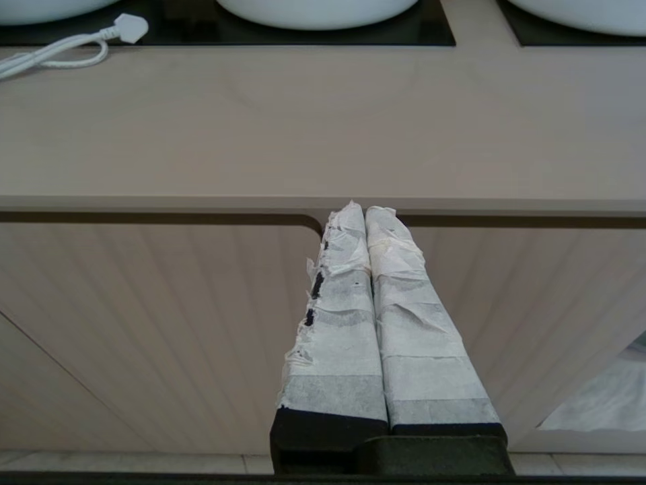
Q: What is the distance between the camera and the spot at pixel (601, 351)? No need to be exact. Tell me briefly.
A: From the lens, the spot at pixel (601, 351) is about 0.59 m away.
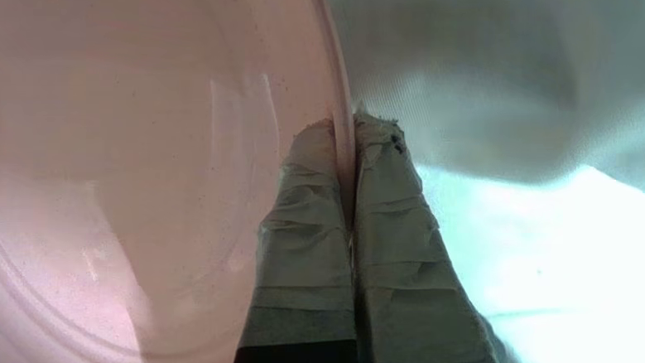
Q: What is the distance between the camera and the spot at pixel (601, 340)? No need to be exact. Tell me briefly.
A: From the lens, the spot at pixel (601, 340) is about 0.64 m away.
